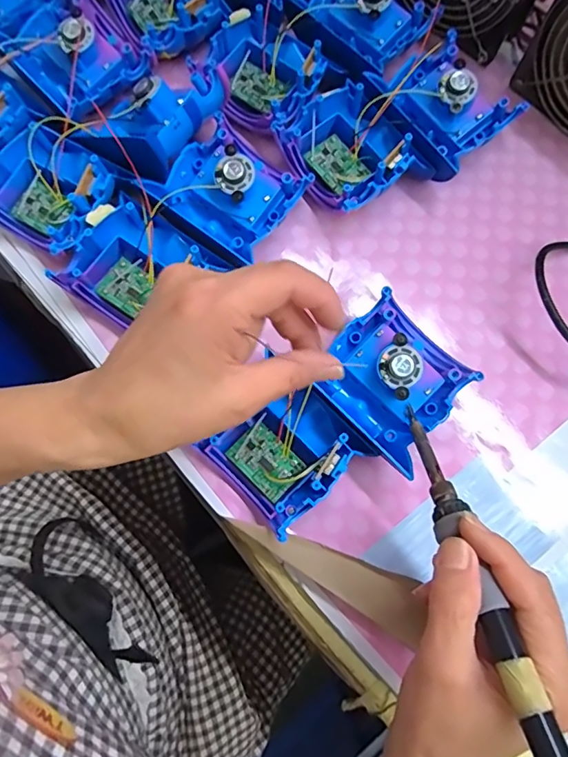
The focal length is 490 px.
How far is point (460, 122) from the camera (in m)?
0.335
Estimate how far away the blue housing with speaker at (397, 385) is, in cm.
30.5
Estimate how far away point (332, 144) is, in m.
0.331
